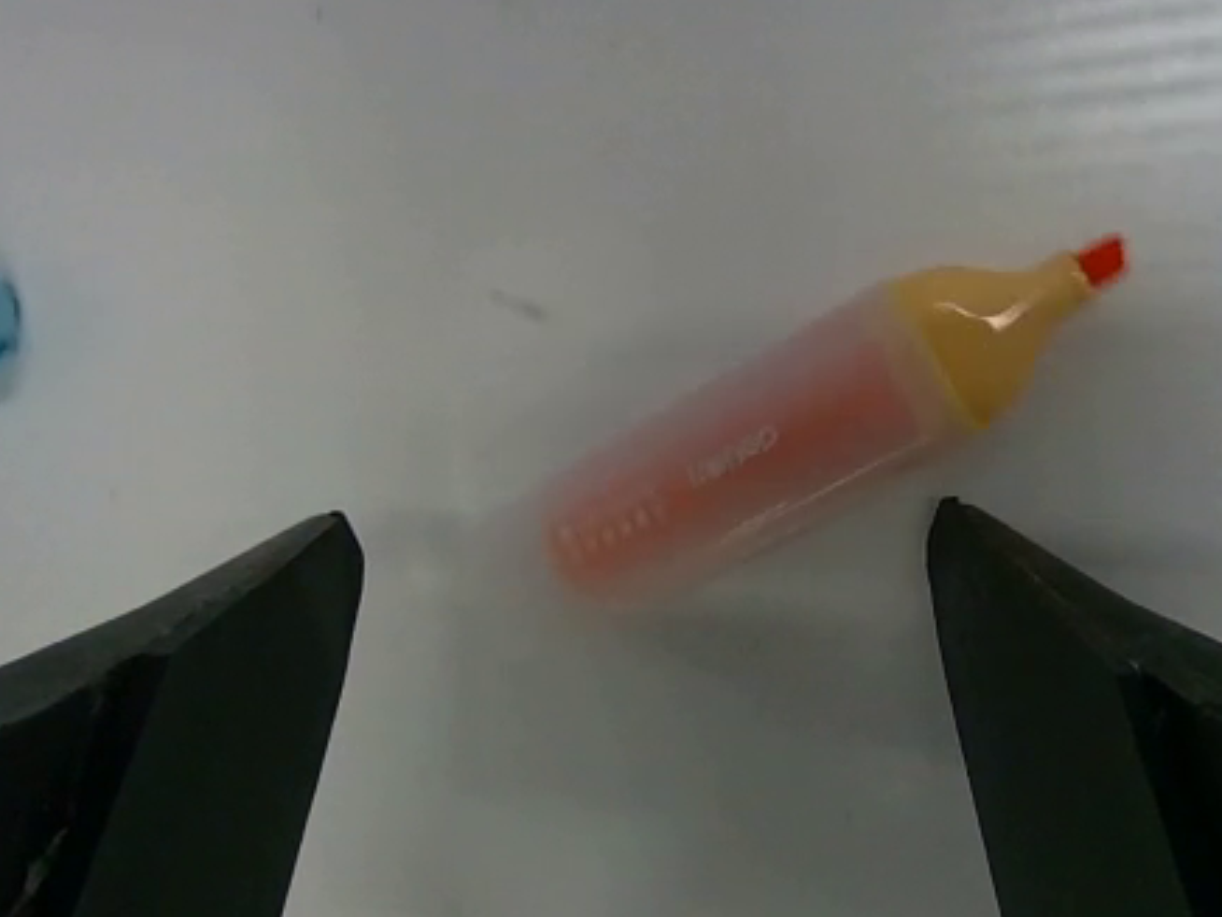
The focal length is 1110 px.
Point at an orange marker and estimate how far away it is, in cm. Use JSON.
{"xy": [903, 371], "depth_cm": 14.7}
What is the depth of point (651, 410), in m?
0.16
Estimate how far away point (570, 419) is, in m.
0.17
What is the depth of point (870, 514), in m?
0.15
